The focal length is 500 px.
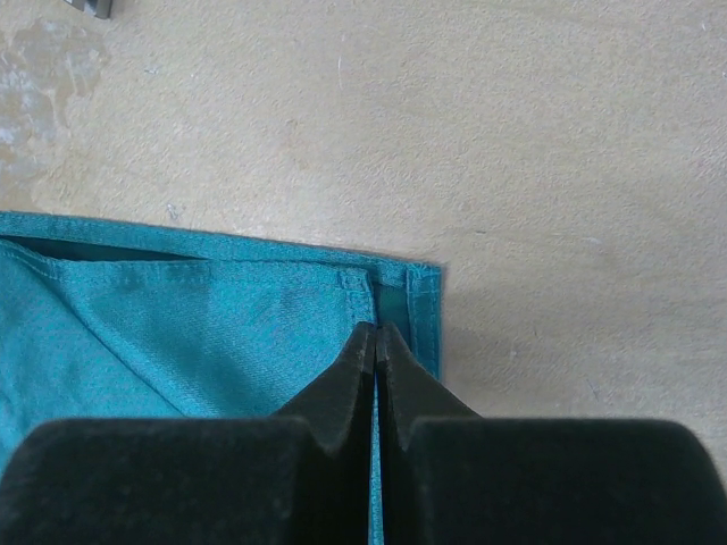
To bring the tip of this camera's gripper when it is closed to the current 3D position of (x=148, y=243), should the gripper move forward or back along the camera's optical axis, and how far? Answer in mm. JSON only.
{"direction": "forward", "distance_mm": 24}

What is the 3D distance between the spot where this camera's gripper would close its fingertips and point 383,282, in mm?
15

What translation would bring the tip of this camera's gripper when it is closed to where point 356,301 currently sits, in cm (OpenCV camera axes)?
(-0.6, -0.9, 0.5)

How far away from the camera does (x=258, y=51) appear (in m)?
0.152

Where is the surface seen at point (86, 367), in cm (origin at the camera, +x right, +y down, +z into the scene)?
(-10.5, 3.6, 19.0)

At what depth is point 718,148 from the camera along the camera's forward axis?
0.124 m

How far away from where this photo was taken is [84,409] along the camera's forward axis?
19.4 centimetres

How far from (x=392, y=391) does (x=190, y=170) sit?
0.369 feet

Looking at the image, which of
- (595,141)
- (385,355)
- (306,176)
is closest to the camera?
(385,355)

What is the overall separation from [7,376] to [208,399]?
9.3 cm

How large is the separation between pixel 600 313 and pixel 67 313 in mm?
185

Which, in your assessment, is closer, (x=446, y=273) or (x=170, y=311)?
(x=446, y=273)

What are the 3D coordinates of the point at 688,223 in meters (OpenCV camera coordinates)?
(0.088, -0.013, 0.129)

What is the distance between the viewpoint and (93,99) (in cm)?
17.0

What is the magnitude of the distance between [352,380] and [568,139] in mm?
90

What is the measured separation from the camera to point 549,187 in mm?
137

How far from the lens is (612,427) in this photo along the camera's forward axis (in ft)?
0.108

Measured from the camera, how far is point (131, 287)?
6.90 inches

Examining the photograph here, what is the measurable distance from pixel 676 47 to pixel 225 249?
142 mm

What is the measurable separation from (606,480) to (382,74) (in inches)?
5.26

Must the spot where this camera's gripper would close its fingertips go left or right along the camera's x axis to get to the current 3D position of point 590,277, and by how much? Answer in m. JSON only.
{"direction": "right", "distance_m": 0.061}

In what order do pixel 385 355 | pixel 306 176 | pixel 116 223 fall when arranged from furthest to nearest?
pixel 116 223 > pixel 306 176 > pixel 385 355

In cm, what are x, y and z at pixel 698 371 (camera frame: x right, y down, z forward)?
(9.5, 2.8, 13.4)

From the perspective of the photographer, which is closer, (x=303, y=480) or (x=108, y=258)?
(x=303, y=480)

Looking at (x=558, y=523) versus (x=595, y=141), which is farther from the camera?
(x=595, y=141)

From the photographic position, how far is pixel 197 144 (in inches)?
6.41

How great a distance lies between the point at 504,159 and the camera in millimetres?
139
